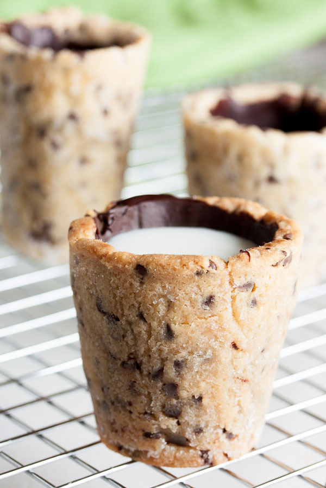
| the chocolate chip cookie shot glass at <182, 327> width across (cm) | 6.2 |
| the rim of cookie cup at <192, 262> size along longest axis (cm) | 5.3 |
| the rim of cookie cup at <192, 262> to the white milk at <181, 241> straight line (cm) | 2.8 |
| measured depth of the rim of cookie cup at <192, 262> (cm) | 26.1 |
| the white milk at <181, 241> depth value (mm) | 288 |
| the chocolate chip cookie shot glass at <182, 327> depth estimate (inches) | 10.4 |
